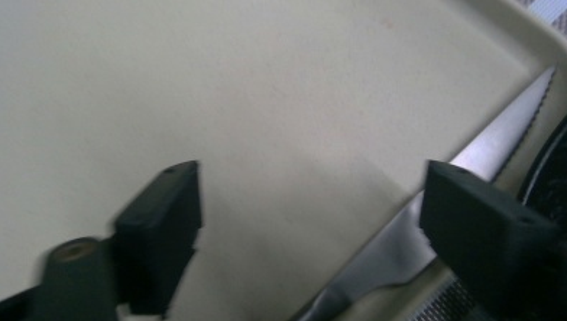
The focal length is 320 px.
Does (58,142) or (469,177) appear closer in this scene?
(469,177)

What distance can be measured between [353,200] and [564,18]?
11.1 cm

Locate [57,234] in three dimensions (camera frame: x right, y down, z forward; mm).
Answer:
(-105, 35, 144)

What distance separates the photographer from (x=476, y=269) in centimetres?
7.2

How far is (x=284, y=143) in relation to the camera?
13.4 centimetres

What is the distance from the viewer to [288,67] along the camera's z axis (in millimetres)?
137

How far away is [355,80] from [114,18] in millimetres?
118

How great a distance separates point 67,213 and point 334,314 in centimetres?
12.8

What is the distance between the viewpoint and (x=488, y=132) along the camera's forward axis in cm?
12.2

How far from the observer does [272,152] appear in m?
0.135

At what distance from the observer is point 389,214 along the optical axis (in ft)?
0.414

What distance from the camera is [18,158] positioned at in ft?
0.494

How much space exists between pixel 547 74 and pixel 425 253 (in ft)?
0.271

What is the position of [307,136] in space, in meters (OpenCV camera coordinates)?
(0.010, -0.010, 0.133)

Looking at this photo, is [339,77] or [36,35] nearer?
[339,77]

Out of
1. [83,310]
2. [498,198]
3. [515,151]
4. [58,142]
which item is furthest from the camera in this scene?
[58,142]

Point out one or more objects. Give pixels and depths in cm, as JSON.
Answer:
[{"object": "serrated knife", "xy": [397, 249], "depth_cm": 12.3}]

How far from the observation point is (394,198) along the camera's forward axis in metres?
0.126
